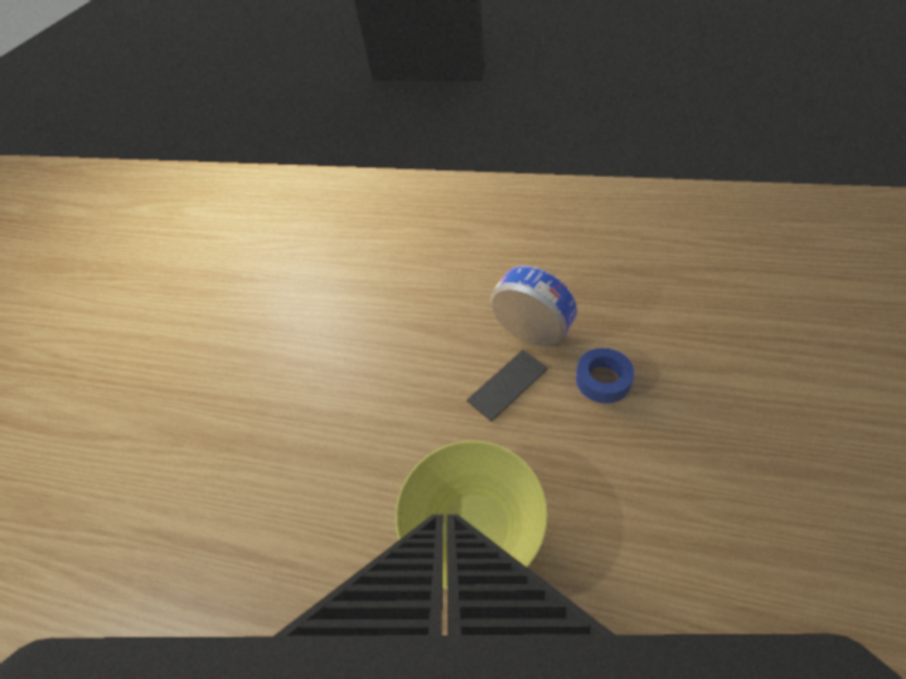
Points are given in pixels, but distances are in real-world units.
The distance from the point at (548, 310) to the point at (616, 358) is 8.5 cm.
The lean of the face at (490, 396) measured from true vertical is 90 degrees.
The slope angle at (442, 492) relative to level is 52 degrees.
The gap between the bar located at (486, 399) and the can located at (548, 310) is 1.0 cm.
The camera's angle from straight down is 39 degrees.
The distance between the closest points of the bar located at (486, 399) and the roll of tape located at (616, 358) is 2.9 cm.
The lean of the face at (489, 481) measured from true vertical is 38 degrees.
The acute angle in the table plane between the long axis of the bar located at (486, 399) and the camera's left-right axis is 44 degrees.
